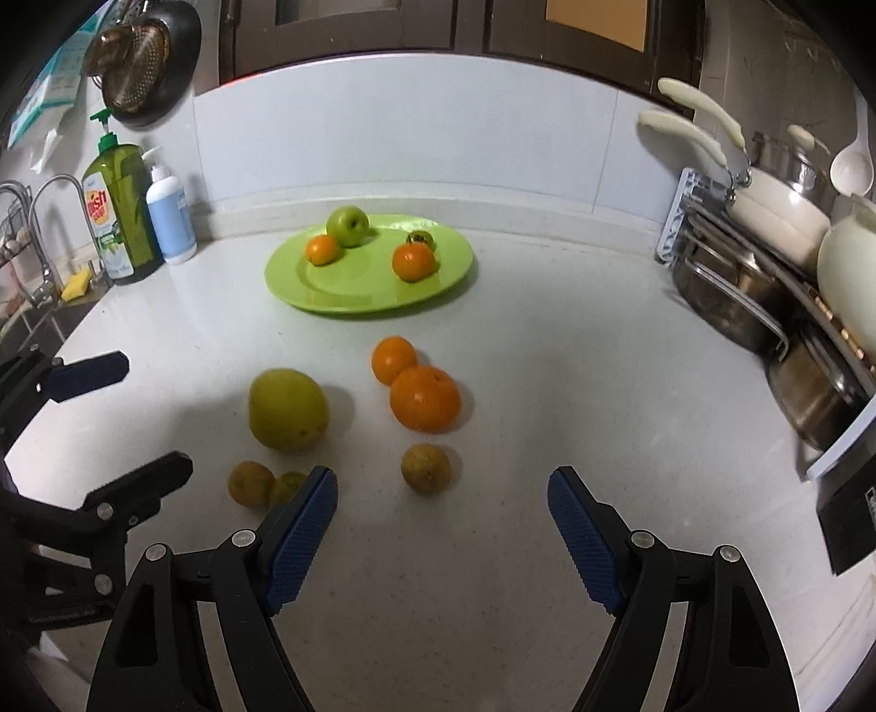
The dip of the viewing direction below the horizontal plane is 43 deg.
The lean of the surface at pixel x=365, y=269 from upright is 89 deg.
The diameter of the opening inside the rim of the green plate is 19.9 cm.
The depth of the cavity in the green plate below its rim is 1.6 cm.
